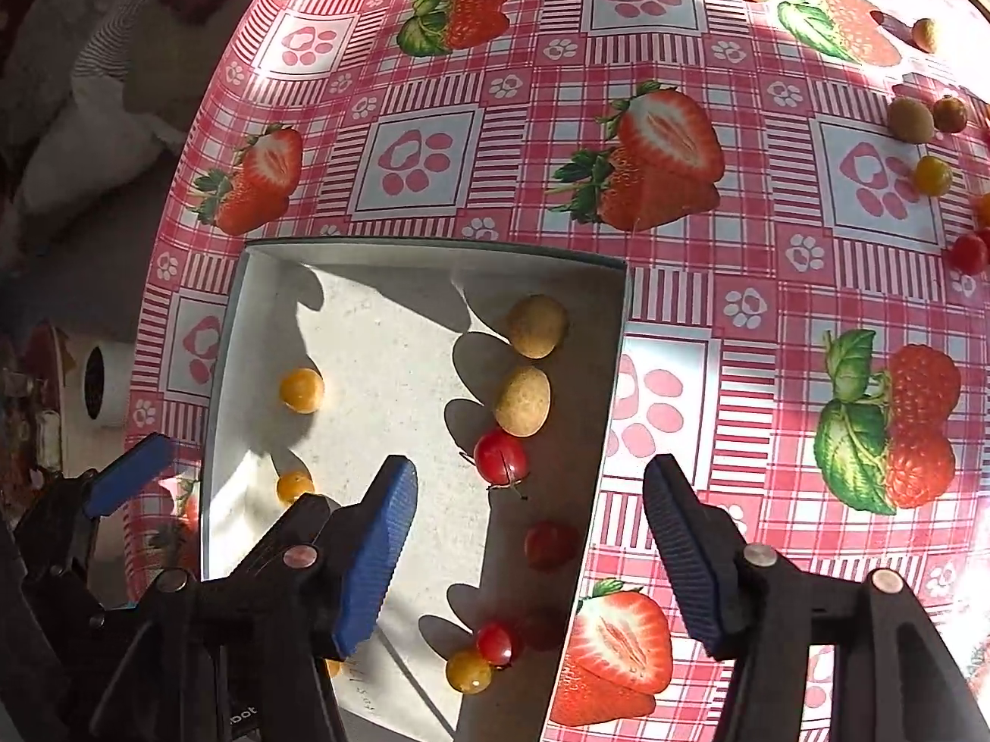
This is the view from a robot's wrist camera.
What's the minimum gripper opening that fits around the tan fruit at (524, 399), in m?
About 0.020 m across.

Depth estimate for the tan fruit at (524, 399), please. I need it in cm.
Around 18.3 cm.

